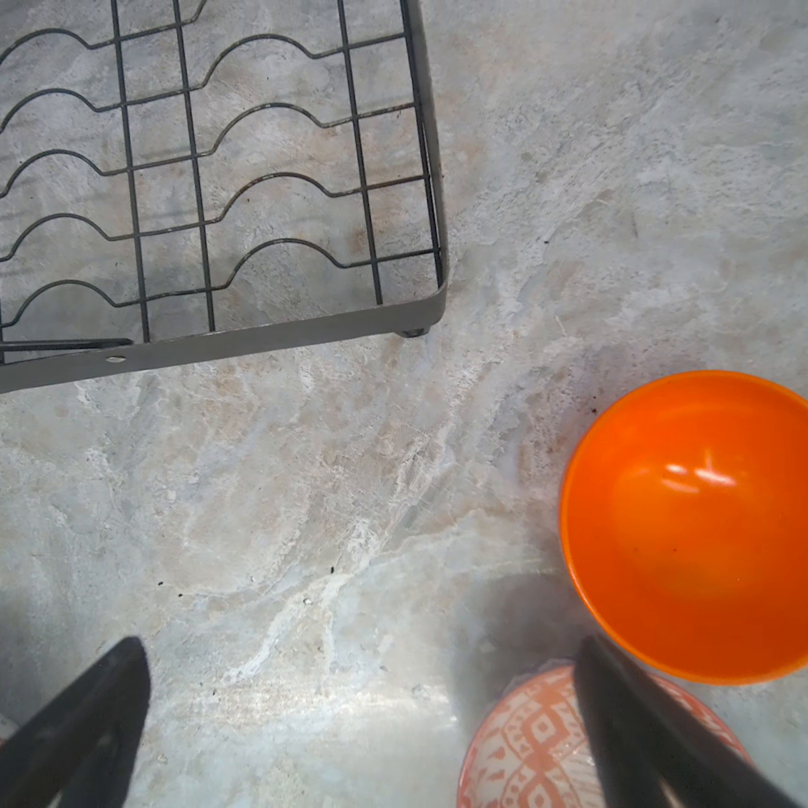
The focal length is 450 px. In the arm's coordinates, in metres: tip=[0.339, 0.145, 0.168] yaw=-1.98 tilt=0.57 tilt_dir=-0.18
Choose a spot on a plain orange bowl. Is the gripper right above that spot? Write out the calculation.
Plain orange bowl: pixel (717, 512)
Spot straight below the gripper: (398, 529)
Error right in the image: about 0.145 m
Error up in the image: about 0.015 m
Image right, in the arm's axes = (cos(yaw), sin(yaw)) = (cos(-1.98), sin(-1.98)) = (-0.398, -0.917)
Image up, in the arm's axes = (-sin(yaw), cos(yaw)) = (0.917, -0.398)
Move = error right * image right + error up * image up = 0.145 * (-0.398, -0.917) + 0.015 * (0.917, -0.398) = (-0.044, -0.139) m
Goal = tip + move = (0.339, 0.145) + (-0.044, -0.139) = (0.295, 0.006) m
Length of the move = sqrt((-0.044)^2 + (-0.139)^2) = 0.146 m
Lined up (within 0.02 m)? 0.146 >= 0.02, so no
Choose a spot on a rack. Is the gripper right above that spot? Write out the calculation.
Rack: pixel (89, 189)
Spot straight below the gripper: (398, 529)
Error right in the image: about -0.186 m
Error up in the image: about 0.190 m
Image right, in the arm's axes = (cos(yaw), sin(yaw)) = (cos(-1.98), sin(-1.98)) = (-0.398, -0.917)
Image up, in the arm's axes = (-sin(yaw), cos(yaw)) = (0.917, -0.398)
Move = error right * image right + error up * image up = -0.186 * (-0.398, -0.917) + 0.190 * (0.917, -0.398) = (0.248, 0.095) m
Goal = tip + move = (0.339, 0.145) + (0.248, 0.095) = (0.587, 0.240) m
Length of the move = sqrt(0.248^2 + 0.095^2) = 0.266 m
Lined up (within 0.02 m)? 0.266 >= 0.02, so no
